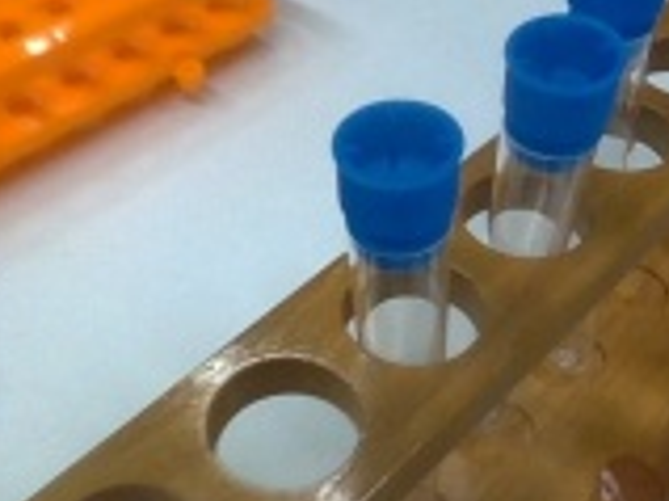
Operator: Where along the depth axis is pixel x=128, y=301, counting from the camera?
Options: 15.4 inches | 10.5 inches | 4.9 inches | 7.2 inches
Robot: 10.5 inches
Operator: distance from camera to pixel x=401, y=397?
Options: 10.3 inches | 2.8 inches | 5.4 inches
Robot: 5.4 inches
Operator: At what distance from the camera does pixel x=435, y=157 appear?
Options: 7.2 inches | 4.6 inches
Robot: 4.6 inches
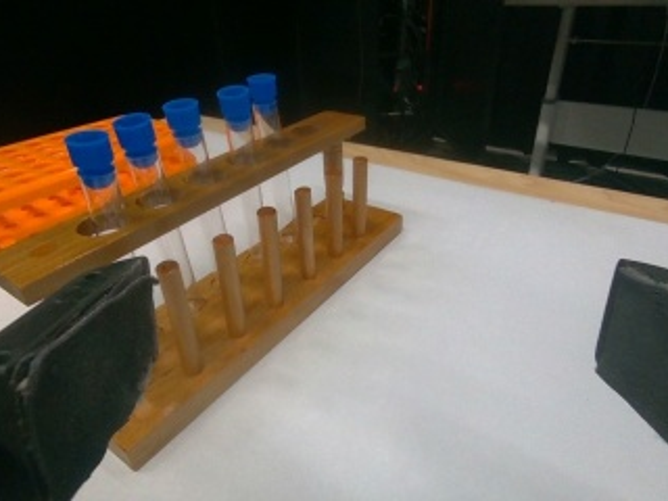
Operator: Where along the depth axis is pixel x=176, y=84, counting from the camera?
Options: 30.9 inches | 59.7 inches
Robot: 59.7 inches
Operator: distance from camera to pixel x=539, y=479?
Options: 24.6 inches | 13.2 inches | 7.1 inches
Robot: 7.1 inches
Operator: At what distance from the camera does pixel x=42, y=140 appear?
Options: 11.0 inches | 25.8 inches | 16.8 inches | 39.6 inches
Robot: 16.8 inches
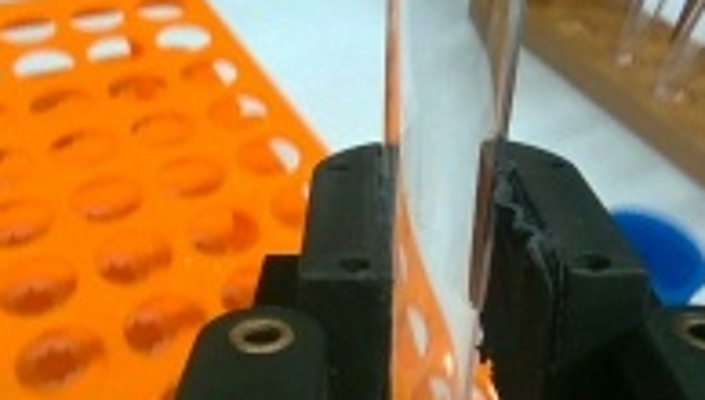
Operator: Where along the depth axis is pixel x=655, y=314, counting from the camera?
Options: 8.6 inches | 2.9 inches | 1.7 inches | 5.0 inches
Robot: 2.9 inches
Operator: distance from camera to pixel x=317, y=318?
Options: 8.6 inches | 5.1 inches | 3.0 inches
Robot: 3.0 inches
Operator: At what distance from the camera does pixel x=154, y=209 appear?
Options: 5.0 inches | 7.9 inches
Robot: 7.9 inches
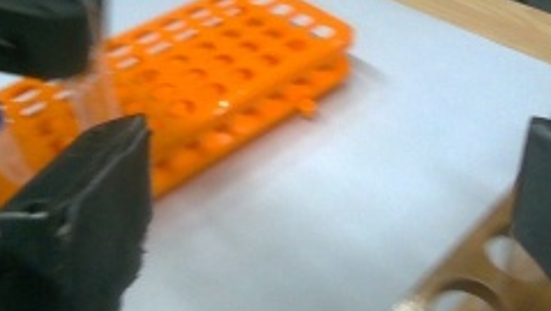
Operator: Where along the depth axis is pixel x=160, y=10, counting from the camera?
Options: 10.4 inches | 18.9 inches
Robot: 18.9 inches
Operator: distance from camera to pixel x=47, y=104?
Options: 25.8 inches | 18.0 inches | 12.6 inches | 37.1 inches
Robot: 12.6 inches
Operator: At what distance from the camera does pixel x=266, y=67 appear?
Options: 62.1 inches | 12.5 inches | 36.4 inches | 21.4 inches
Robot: 12.5 inches
